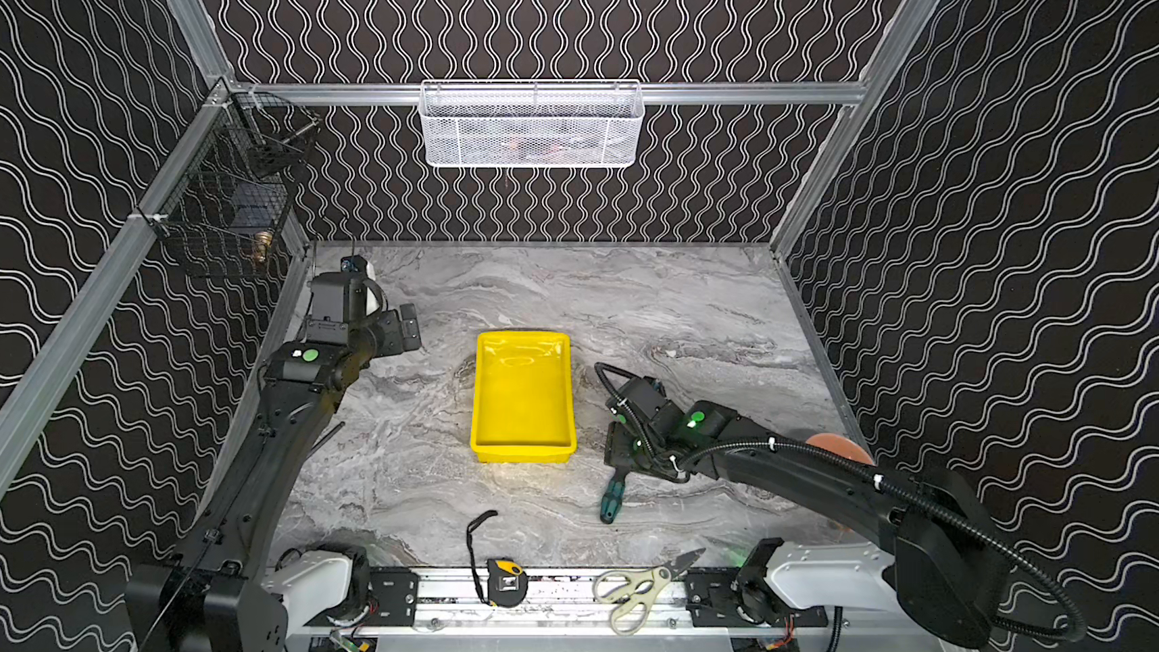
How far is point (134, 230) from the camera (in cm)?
70.2
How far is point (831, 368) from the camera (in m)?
1.070
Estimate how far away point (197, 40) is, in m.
0.858
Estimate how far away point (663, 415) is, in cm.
65.5
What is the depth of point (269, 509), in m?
0.449
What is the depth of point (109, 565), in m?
0.684
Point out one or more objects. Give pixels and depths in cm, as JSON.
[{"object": "black yellow tape measure", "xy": [507, 580], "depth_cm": 74.8}, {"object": "aluminium base rail", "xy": [643, 598], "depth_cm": 75.5}, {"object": "beige handled scissors", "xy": [630, 593], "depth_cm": 76.3}, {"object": "white wire mesh basket", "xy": [509, 115], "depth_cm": 60.6}, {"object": "yellow plastic bin", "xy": [524, 405], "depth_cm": 97.1}]
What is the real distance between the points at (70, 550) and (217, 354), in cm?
37.8
